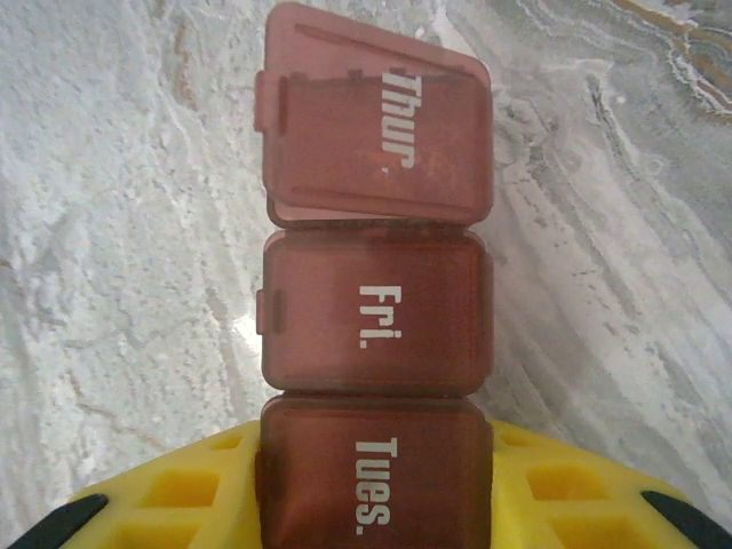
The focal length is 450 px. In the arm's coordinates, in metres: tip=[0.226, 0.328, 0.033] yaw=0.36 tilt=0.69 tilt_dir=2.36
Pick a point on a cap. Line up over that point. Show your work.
Cap: at (374, 117)
Spot straight below the gripper: (372, 444)
Error right in the image ≈ 0.011 m
Error up in the image ≈ 0.058 m
Image right, in the arm's axes = (cos(yaw), sin(yaw)) = (cos(0.36), sin(0.36)) = (0.936, 0.352)
Image up, in the arm's axes = (-sin(yaw), cos(yaw)) = (-0.352, 0.936)
Move = error right × image right + error up × image up = 0.011 × (0.936, 0.352) + 0.058 × (-0.352, 0.936) = (-0.010, 0.058) m
Goal = tip + move = (0.226, 0.328) + (-0.010, 0.058) = (0.216, 0.386) m
Distance to move = √((-0.010)² + 0.058²) = 0.059 m
Lined up already (within 0.02 m)? 0.059 ≥ 0.02, so no
